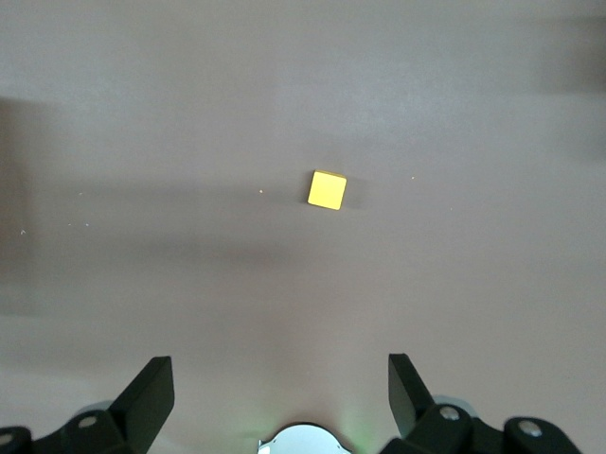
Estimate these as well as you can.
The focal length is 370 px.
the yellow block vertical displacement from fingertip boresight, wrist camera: 7.0 centimeters up
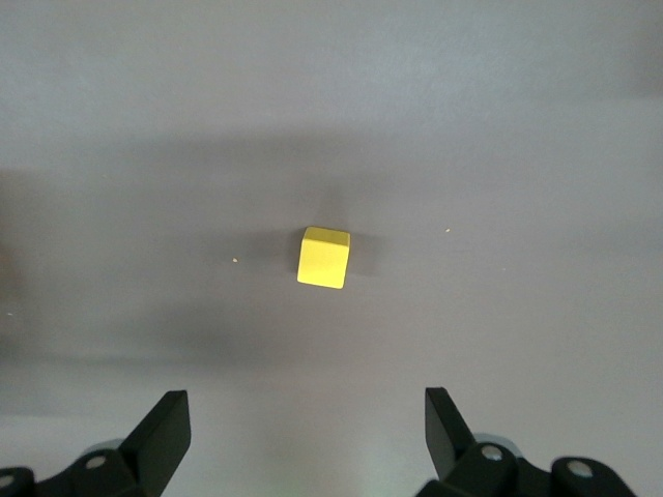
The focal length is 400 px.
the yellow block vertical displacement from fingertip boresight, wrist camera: 3.3 centimeters up
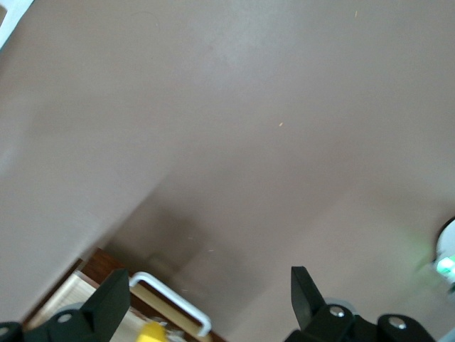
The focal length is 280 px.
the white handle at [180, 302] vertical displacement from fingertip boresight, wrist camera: 20.4 centimeters down
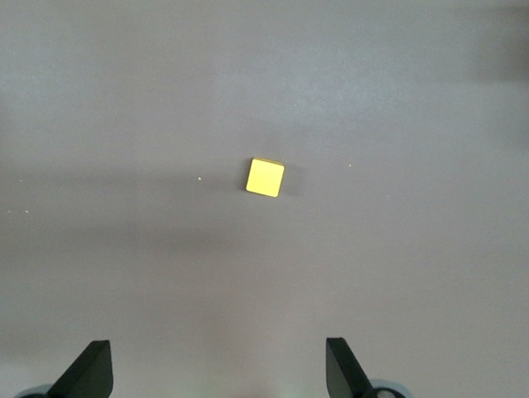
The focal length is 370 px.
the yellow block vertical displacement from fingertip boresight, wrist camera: 6.5 centimeters up
